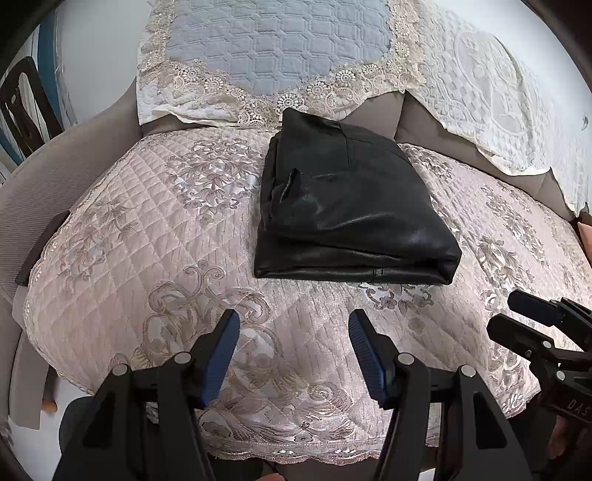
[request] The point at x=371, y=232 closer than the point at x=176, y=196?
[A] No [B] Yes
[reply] [B]
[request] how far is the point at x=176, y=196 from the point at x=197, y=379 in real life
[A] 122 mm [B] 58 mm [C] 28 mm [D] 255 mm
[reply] [D]
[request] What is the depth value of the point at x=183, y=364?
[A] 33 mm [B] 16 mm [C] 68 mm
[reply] [C]
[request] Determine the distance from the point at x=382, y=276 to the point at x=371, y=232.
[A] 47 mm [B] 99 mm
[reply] [A]
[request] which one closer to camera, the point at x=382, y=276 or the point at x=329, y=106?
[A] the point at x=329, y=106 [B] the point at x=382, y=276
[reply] [B]
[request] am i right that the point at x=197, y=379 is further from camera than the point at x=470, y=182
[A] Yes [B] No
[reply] [B]
